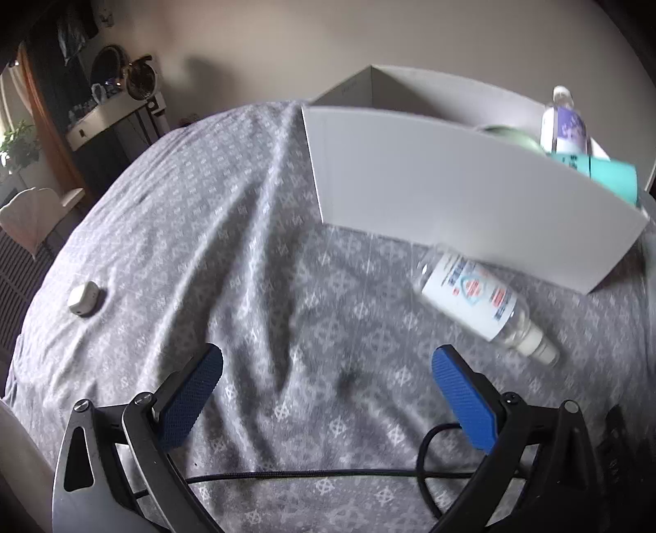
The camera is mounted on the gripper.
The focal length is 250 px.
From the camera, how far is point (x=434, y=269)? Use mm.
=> The camera is separated from point (x=434, y=269) by 147 mm.
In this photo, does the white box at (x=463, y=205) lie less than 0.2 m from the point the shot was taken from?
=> yes
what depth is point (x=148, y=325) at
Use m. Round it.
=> From the lens, point (x=148, y=325) is about 0.16 m away.
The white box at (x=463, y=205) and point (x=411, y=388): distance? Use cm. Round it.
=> The estimated distance from point (x=411, y=388) to the white box at (x=463, y=205) is 12 cm.
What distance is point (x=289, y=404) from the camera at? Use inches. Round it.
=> The distance between the lens and point (x=289, y=404) is 5 in.
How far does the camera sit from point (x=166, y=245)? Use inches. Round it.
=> Seen from the camera, point (x=166, y=245) lies at a depth of 9 in.
